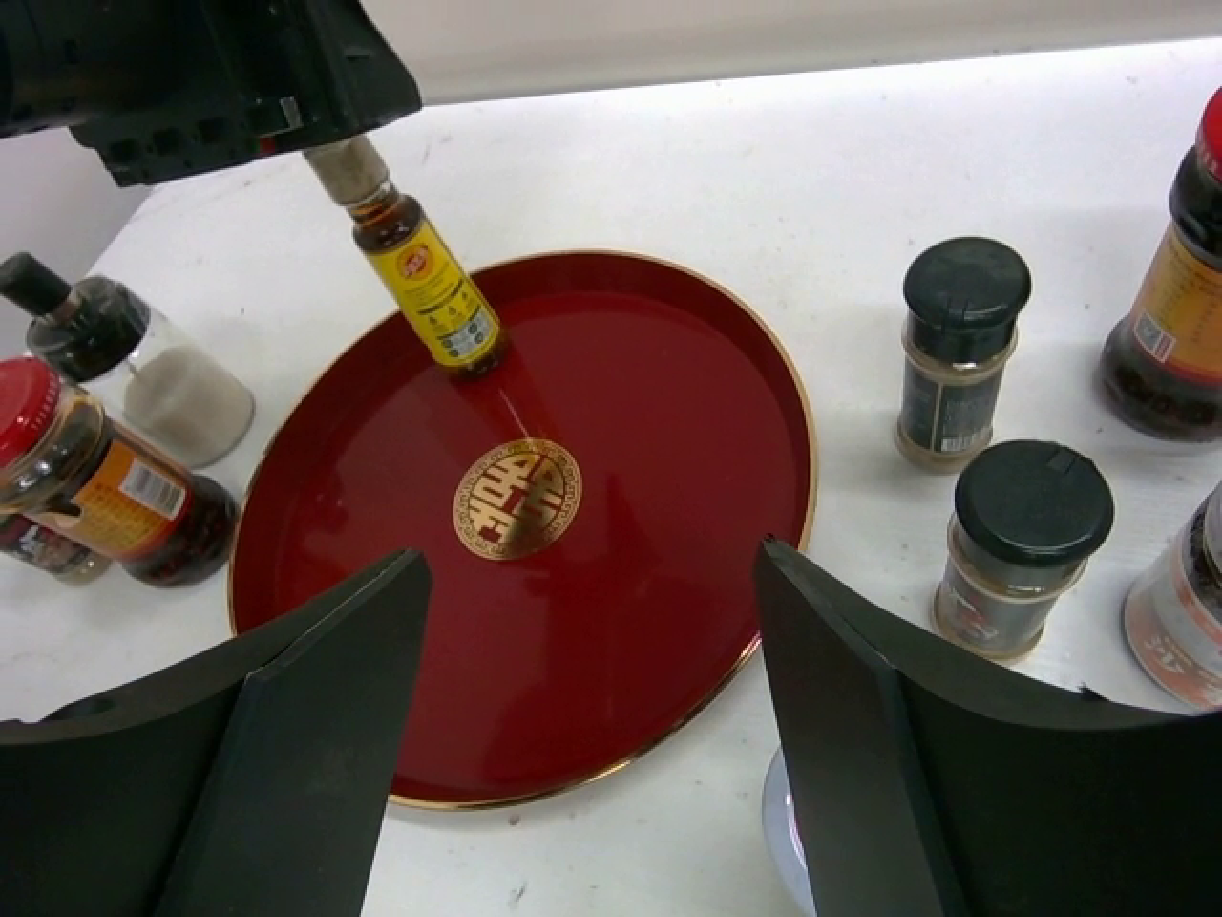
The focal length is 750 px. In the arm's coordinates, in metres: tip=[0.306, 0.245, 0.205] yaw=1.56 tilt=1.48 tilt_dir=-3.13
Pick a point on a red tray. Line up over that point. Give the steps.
Red tray: at (587, 491)
Going straight down, the gripper lands at: (735, 769)
Offset right in the image ≈ -0.059 m
Offset up in the image ≈ 0.133 m
Image right, in the arm's axes = (cos(yaw), sin(yaw)) = (cos(1.56), sin(1.56)) = (0.011, 1.000)
Image up, in the arm's axes = (-sin(yaw), cos(yaw)) = (-1.000, 0.011)
Move = offset right × image right + offset up × image up = -0.059 × (0.011, 1.000) + 0.133 × (-1.000, 0.011) = (-0.134, -0.058) m
Goal = tip + move = (0.306, 0.245) + (-0.134, -0.058) = (0.172, 0.187) m
Length of the move = √((-0.134)² + (-0.058)²) = 0.146 m
Lined up before the move (within 0.02 m)? 0.146 ≥ 0.02, so no
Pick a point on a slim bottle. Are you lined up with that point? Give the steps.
Slim bottle: at (447, 310)
Going straight down, the gripper lands at: (735, 769)
Offset right in the image ≈ -0.117 m
Offset up in the image ≈ 0.221 m
Image right, in the arm's axes = (cos(yaw), sin(yaw)) = (cos(1.56), sin(1.56)) = (0.011, 1.000)
Image up, in the arm's axes = (-sin(yaw), cos(yaw)) = (-1.000, 0.011)
Move = offset right × image right + offset up × image up = -0.117 × (0.011, 1.000) + 0.221 × (-1.000, 0.011) = (-0.222, -0.115) m
Goal = tip + move = (0.306, 0.245) + (-0.222, -0.115) = (0.084, 0.130) m
Length of the move = √((-0.222)² + (-0.115)²) = 0.250 m
Lined up (within 0.02 m)? 0.250 ≥ 0.02, so no
